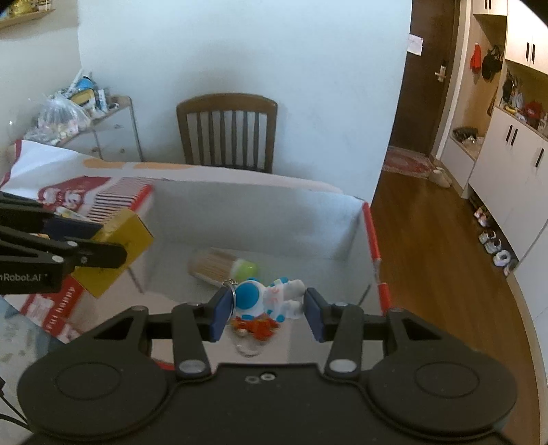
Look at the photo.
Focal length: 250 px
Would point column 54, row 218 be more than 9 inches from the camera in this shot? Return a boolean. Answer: false
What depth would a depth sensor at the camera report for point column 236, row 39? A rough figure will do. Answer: The distance from the camera to point column 236, row 39 comes out to 33 inches.
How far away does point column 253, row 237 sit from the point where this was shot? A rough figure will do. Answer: The depth at point column 253, row 237 is 14 inches.
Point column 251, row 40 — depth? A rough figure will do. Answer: The depth of point column 251, row 40 is 33 inches.
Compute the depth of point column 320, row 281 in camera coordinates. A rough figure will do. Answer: Relative to the camera, point column 320, row 281 sits at a depth of 13 inches.
